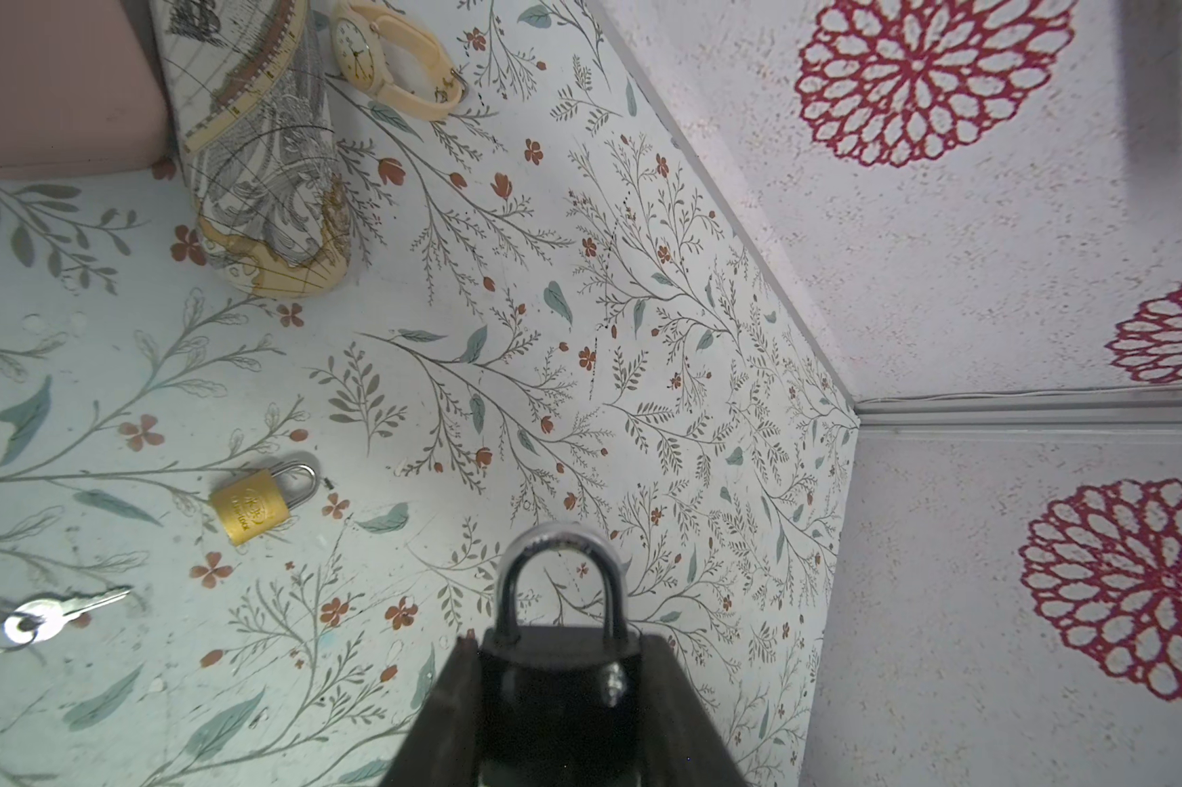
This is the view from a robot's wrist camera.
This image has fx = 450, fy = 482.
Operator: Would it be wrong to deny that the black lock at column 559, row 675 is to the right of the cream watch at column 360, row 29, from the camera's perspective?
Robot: yes
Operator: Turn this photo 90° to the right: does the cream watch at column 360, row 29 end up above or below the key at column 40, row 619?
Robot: below
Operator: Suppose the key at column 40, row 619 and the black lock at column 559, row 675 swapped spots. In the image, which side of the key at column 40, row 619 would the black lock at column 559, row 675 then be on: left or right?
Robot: left
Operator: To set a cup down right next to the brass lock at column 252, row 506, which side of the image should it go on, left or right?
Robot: left
